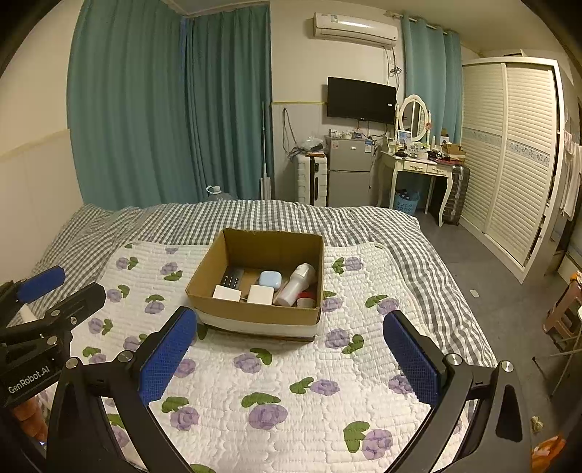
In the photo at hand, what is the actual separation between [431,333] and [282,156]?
7.436 feet

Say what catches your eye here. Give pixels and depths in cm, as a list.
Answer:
- pale blue case (270, 279): 47.7 cm
- small fridge (349, 175): 199.3 cm
- dark remote (232, 281): 48.0 cm
- dressing table (418, 164): 180.3 cm
- white bottle (296, 280): 44.4 cm
- open cardboard box (254, 315): 33.9 cm

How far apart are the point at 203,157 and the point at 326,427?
2611 mm

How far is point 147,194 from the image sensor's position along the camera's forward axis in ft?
4.788

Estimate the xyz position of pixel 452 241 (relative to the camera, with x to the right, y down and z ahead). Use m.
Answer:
(1.622, -0.030, 1.832)

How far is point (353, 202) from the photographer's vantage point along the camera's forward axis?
214.6 centimetres

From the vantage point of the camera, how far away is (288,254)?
0.497m

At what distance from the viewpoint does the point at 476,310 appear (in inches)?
43.05

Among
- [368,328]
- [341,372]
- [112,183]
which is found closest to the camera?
[341,372]

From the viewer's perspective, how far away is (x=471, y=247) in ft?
5.653

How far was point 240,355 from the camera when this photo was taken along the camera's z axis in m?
0.348

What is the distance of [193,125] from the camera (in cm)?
204.4

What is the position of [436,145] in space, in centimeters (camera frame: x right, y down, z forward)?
(164.7, -111.4, 196.3)

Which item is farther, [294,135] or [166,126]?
[294,135]

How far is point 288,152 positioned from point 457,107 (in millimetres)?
2189

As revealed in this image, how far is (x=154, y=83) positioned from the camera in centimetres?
125.7

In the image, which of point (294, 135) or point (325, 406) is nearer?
point (325, 406)

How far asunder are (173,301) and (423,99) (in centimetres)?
277.6
